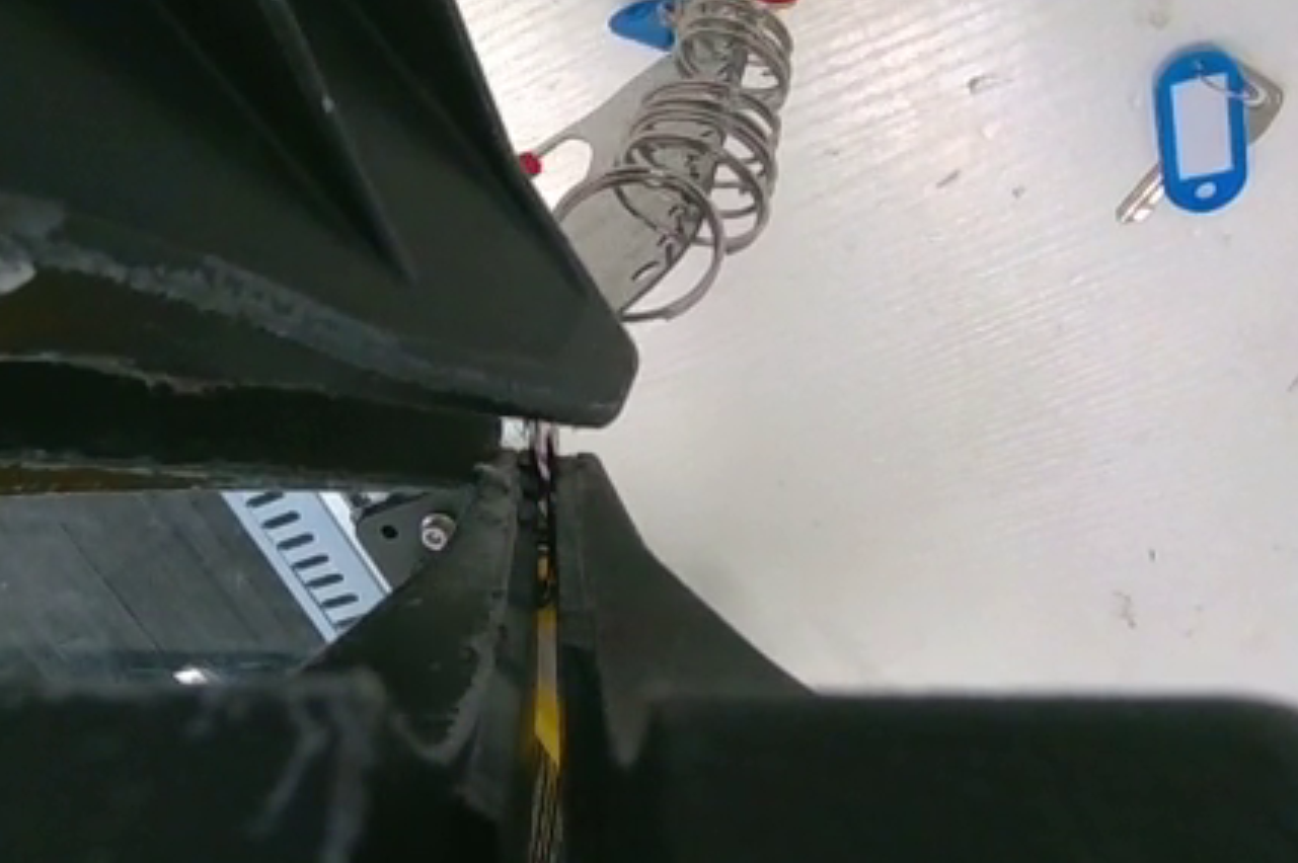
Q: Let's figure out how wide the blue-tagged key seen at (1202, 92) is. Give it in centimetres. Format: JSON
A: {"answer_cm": 2.4}
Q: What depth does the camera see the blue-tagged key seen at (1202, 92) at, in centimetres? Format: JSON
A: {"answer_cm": 32.6}
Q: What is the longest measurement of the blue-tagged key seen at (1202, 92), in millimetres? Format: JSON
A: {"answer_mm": 48}
